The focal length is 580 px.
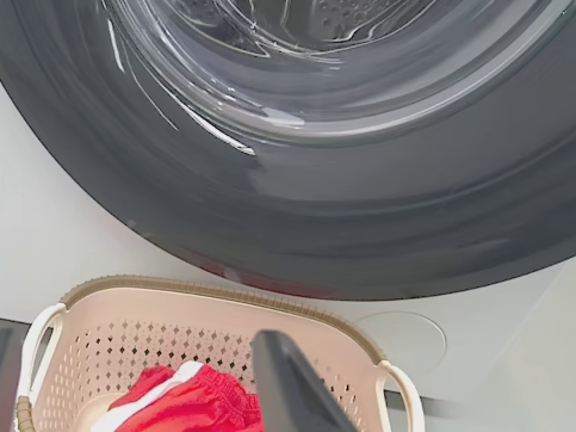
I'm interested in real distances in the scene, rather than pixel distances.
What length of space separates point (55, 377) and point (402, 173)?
0.931 feet

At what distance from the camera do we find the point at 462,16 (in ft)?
1.368

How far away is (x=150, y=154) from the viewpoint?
1.358 feet

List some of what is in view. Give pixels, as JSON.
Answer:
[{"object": "large round washing machine door", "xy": [457, 189]}]

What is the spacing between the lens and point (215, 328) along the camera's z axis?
0.502 meters

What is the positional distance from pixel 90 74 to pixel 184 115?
0.071 metres

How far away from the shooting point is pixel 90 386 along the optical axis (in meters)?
0.453

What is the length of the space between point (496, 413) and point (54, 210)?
564 millimetres

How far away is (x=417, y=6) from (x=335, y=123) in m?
0.093

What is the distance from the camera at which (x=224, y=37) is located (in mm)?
433

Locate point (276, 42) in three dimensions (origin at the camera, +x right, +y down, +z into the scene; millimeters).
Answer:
(-10, -124, 442)

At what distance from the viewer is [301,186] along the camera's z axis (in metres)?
0.424

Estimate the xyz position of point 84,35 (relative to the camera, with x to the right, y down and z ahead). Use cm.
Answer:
(-13.4, -12.2, 38.3)

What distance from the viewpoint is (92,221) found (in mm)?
494

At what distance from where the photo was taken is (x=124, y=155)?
0.412 metres
